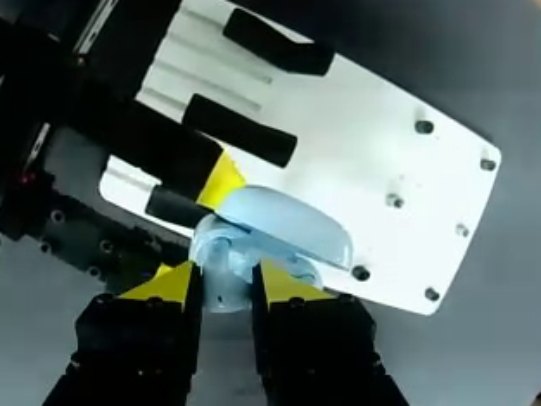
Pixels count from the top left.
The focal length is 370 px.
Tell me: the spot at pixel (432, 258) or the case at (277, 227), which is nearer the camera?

The case at (277, 227) is closer to the camera.

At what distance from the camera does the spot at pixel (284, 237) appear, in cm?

Approximately 11.3 cm.

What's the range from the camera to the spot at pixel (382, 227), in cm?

The spot at pixel (382, 227) sits about 27.2 cm away.

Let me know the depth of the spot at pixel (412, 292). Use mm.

I'd estimate 292 mm.

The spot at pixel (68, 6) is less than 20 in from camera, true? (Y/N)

Y

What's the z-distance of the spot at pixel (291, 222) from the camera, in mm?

113 mm from the camera.

